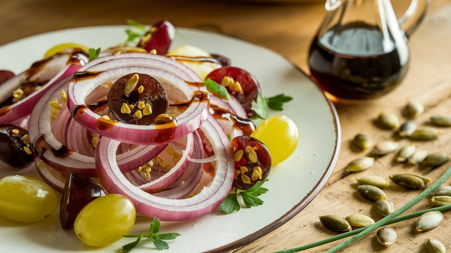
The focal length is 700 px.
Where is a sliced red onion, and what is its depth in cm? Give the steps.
Pixel: (168, 79)
Endpoints: (69, 89), (207, 102)
Size in the image = √((207 − 69)² + (102 − 89)²) = 139 px
Physical size ≈ 5.9 cm
Depth = focal length × physical size ÷ size in the image = 700 × 5.9 ÷ 139 = 29.7 cm
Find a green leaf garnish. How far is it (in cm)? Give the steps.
Pixel: (152, 236)
Endpoints: (122, 246), (179, 233)
Size in the image = √((179 − 122)² + (246 − 233)²) = 58 px
Physical size ≈ 2.2 cm
Depth = focal length × physical size ÷ size in the image = 700 × 2.2 ÷ 58 = 26.6 cm
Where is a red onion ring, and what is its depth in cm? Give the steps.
Pixel: (163, 203)
Endpoints: (101, 182), (232, 177)
Size in the image = √((232 − 101)² + (182 − 177)²) = 131 px
Physical size ≈ 5.3 cm
Depth = focal length × physical size ÷ size in the image = 700 × 5.3 ÷ 131 = 28.3 cm
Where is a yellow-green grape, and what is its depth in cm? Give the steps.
Pixel: (105, 220)
Endpoints: (76, 235), (133, 205)
Size in the image = √((133 − 76)² + (235 − 205)²) = 64 px
Physical size ≈ 2.4 cm
Depth = focal length × physical size ÷ size in the image = 700 × 2.4 ÷ 64 = 26.2 cm
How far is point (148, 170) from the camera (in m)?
0.297
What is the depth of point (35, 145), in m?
0.297
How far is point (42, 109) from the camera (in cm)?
30.9
